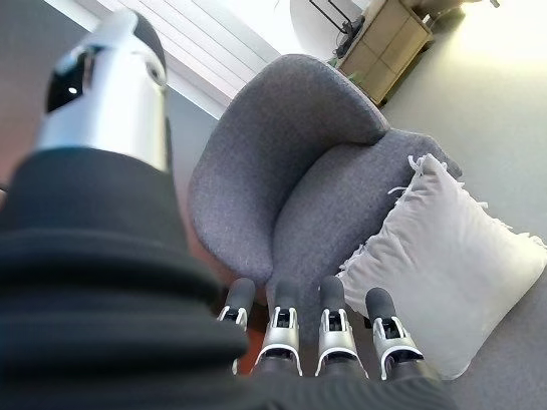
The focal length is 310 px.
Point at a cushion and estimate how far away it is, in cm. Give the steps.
Position in the image: (452, 265)
Edges: (383, 225), (502, 316)
Size in pixels = sqrt((502 - 383)^2 + (316 - 225)^2) = 150 px
Actual size: about 32.8 cm
Distance from the camera = focal length * actual size / size in pixels = 310 * 32.8 / 150 = 67.8 cm
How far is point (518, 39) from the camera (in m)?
1.29
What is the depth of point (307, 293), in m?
0.83
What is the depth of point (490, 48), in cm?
141.1
